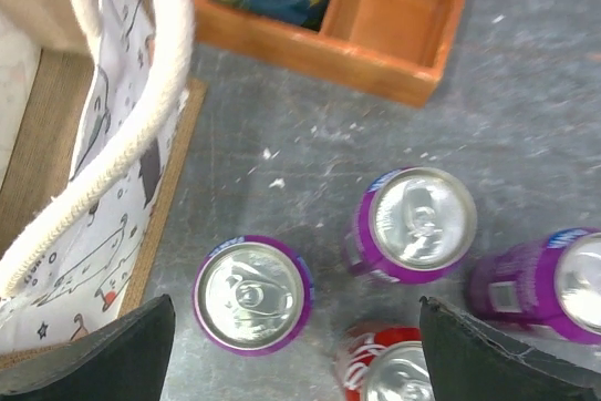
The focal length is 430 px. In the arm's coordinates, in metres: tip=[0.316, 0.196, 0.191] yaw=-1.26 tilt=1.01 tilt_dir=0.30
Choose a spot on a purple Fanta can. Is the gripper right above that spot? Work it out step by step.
Purple Fanta can: at (413, 230)
Spot straight below the gripper: (295, 313)
Gap right in the image: about 0.061 m
Gap up in the image: about 0.041 m
Image right, in the arm's axes = (cos(yaw), sin(yaw)) = (cos(-1.26), sin(-1.26)) = (0.306, -0.952)
Image up, in the arm's axes = (-sin(yaw), cos(yaw)) = (0.952, 0.306)
Move = gap right * image right + gap up * image up = 0.061 * (0.306, -0.952) + 0.041 * (0.952, 0.306) = (0.058, -0.046) m
Goal = tip + move = (0.316, 0.196) + (0.058, -0.046) = (0.374, 0.150) m
Length of the move = sqrt(0.058^2 + (-0.046)^2) = 0.074 m
Lined up (within 0.02 m)? 0.074 >= 0.02, so no
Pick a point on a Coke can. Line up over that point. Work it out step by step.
Coke can: at (381, 366)
Spot straight below the gripper: (295, 313)
Gap right in the image: about 0.042 m
Gap up in the image: about -0.026 m
Image right, in the arm's axes = (cos(yaw), sin(yaw)) = (cos(-1.26), sin(-1.26)) = (0.306, -0.952)
Image up, in the arm's axes = (-sin(yaw), cos(yaw)) = (0.952, 0.306)
Move = gap right * image right + gap up * image up = 0.042 * (0.306, -0.952) + (-0.026) * (0.952, 0.306) = (-0.012, -0.048) m
Goal = tip + move = (0.316, 0.196) + (-0.012, -0.048) = (0.304, 0.148) m
Length of the move = sqrt((-0.012)^2 + (-0.048)^2) = 0.049 m
Already lined up (within 0.02 m)? 0.049 >= 0.02, so no
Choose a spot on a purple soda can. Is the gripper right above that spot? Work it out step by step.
Purple soda can: at (252, 289)
Spot straight below the gripper: (295, 313)
Gap right in the image: about -0.020 m
Gap up in the image: about 0.012 m
Image right, in the arm's axes = (cos(yaw), sin(yaw)) = (cos(-1.26), sin(-1.26)) = (0.306, -0.952)
Image up, in the arm's axes = (-sin(yaw), cos(yaw)) = (0.952, 0.306)
Move = gap right * image right + gap up * image up = -0.020 * (0.306, -0.952) + 0.012 * (0.952, 0.306) = (0.005, 0.023) m
Goal = tip + move = (0.316, 0.196) + (0.005, 0.023) = (0.321, 0.219) m
Length of the move = sqrt(0.005^2 + 0.023^2) = 0.024 m
Lined up (within 0.02 m)? 0.024 >= 0.02, so no
